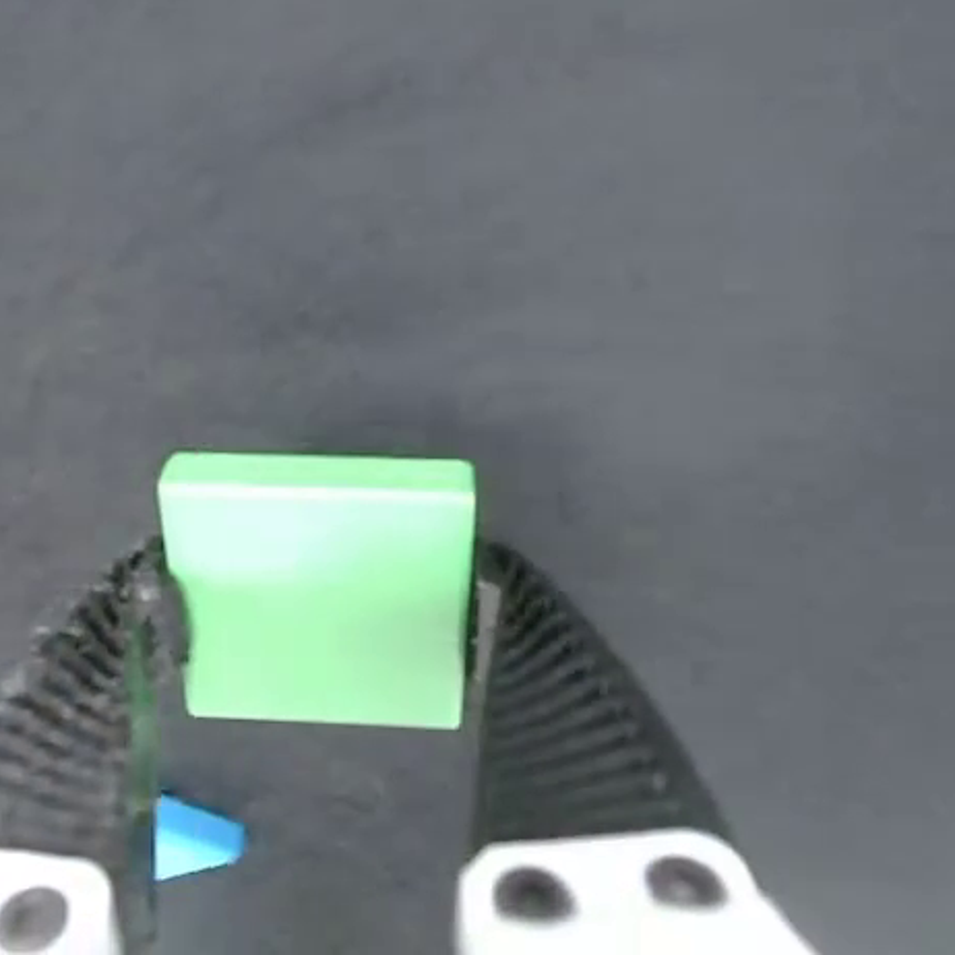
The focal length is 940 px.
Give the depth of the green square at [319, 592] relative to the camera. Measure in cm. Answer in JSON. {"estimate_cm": 12.1}
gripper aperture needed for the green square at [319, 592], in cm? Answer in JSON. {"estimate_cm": 3.8}
